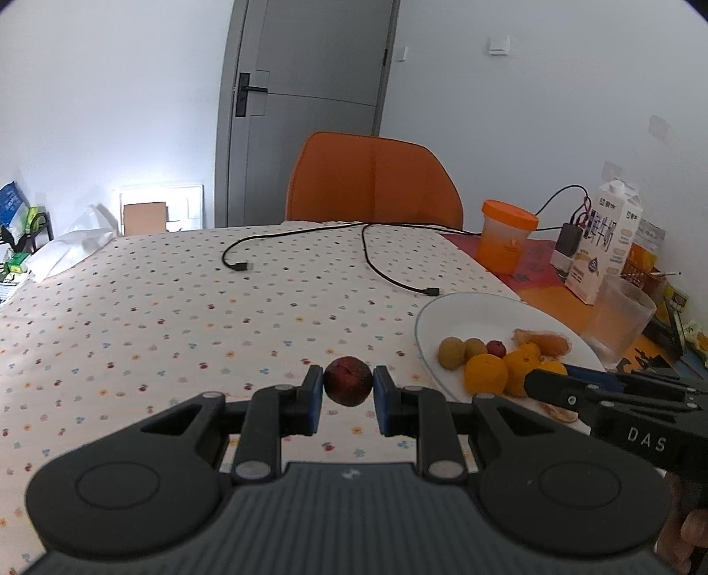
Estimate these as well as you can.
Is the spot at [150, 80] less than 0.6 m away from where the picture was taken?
No

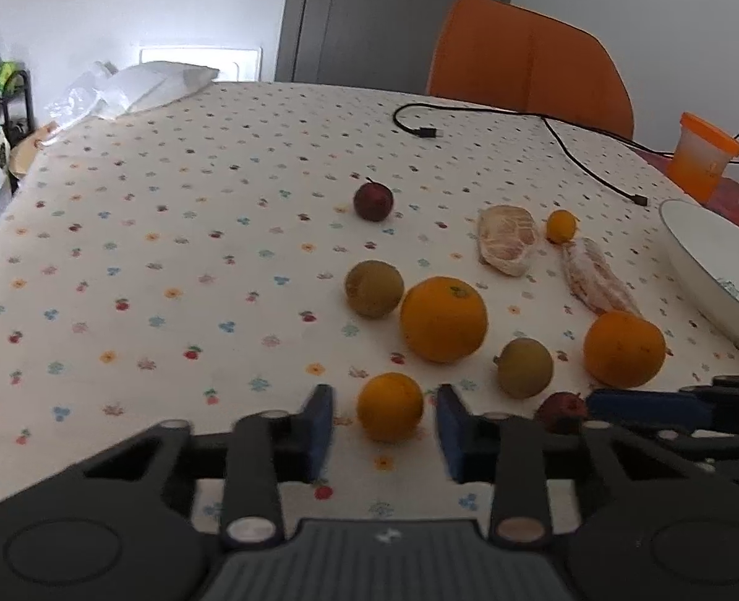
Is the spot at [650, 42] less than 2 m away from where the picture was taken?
Yes

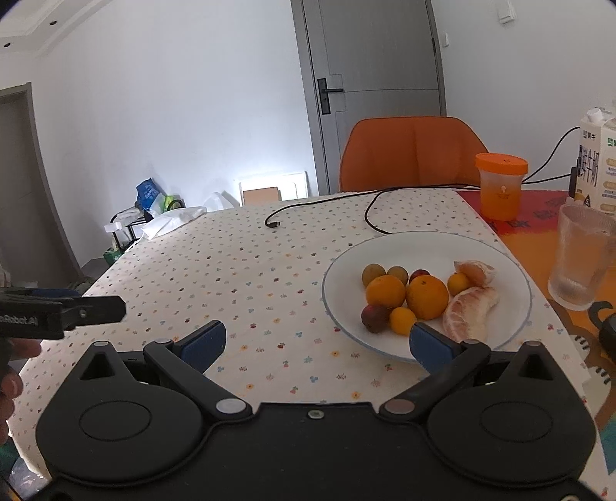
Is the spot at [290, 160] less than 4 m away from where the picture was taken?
Yes

